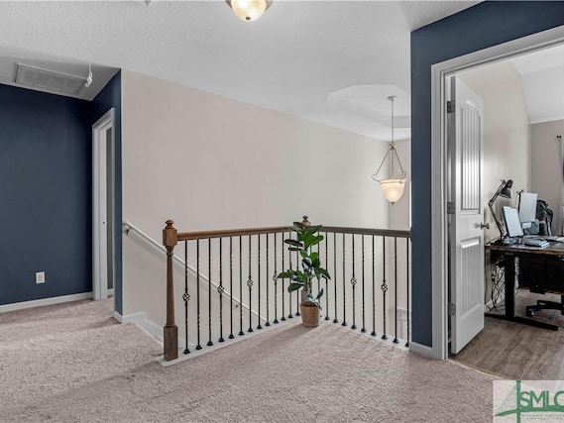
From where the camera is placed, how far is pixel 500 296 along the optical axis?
13.4 feet

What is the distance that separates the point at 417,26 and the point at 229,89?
1997 mm

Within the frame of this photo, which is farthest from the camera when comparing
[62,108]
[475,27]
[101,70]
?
[62,108]

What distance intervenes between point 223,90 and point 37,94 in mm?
1999

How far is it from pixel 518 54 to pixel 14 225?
4562 millimetres

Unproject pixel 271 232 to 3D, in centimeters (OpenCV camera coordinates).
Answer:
(-10, 19, 311)

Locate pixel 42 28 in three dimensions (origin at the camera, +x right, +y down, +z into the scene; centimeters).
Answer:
(-169, -129, 232)

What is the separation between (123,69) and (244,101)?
4.68ft

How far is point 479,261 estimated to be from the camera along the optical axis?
9.56 ft

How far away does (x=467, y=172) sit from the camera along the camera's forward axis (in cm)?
267

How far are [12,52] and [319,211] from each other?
396cm

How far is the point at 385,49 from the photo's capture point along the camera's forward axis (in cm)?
272

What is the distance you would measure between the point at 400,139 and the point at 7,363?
642cm

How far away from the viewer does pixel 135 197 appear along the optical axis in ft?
10.3

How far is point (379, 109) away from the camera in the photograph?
4.94m

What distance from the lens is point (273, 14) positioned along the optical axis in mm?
2203

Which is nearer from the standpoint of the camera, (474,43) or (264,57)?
(474,43)

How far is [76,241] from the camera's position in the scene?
12.5ft

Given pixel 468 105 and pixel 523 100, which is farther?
pixel 523 100

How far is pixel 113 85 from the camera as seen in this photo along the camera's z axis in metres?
3.22

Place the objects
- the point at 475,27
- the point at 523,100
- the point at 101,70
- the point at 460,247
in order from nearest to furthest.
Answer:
the point at 475,27
the point at 460,247
the point at 101,70
the point at 523,100

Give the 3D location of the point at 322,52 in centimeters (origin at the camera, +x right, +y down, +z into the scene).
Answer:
(34, -133, 277)

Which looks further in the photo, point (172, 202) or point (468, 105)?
point (172, 202)
